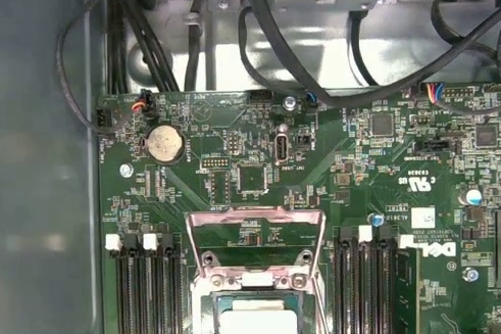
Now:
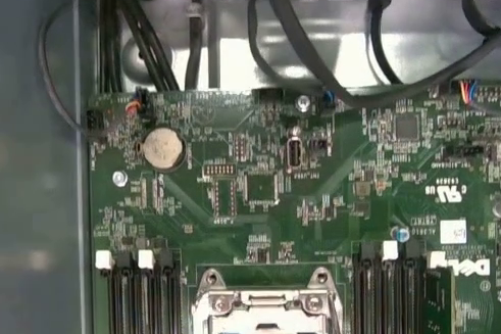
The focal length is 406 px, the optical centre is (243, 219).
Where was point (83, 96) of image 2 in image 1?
[93, 97]
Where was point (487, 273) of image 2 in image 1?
[453, 254]
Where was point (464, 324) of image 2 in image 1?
[433, 300]
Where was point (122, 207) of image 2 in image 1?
[129, 196]
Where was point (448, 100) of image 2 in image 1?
[419, 100]
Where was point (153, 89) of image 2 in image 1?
[156, 90]
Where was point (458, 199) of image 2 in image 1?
[428, 189]
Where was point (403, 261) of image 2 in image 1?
[377, 243]
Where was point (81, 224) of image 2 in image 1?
[92, 211]
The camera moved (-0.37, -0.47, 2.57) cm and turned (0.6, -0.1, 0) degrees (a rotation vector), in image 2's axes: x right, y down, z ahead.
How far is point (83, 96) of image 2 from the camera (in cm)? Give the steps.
In image 1: (93, 97)
Lens distortion: small
With the camera's turn undone = (93, 97) rotated by (-0.6, 0.1, 0) degrees = (94, 102)
Shift in x = 94 − 83 = 11 px
Pixels from centre = 94 − 243 = -149 px
Depth = (focal length × move right − pixels from centre × move ahead) / shift = (406 × (-0.37) − (-149) × 2.57) / 11 = (-150.22 − (-382.93)) / 11 = 232.71 / 11 = 21.2 cm
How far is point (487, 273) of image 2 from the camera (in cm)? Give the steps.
In image 1: (453, 254)
Lens distortion: small
With the camera's turn undone = (453, 254) rotated by (-0.6, 0.1, 0) degrees = (454, 258)
Shift in x = 454 − 487 = -33 px
Pixels from centre = 454 − 243 = 211 px
Depth = (focal length × move right − pixels from centre × move ahead) / shift = (406 × (-0.37) − 211 × 2.57) / (-33) = (-150.22 − 542.27) / (-33) = -692.49 / (-33) = 21.0 cm
